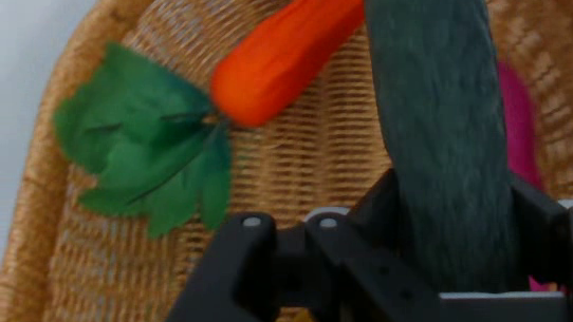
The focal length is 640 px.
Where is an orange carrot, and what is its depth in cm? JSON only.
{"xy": [296, 43], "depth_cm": 32.9}
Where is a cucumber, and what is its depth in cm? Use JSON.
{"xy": [423, 59], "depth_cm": 16.0}
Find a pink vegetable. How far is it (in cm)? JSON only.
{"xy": [519, 129], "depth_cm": 29.8}
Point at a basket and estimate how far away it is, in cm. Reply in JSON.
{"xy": [107, 27], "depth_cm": 32.8}
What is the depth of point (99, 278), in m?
0.312
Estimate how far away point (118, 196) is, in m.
0.325
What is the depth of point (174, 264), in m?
0.327
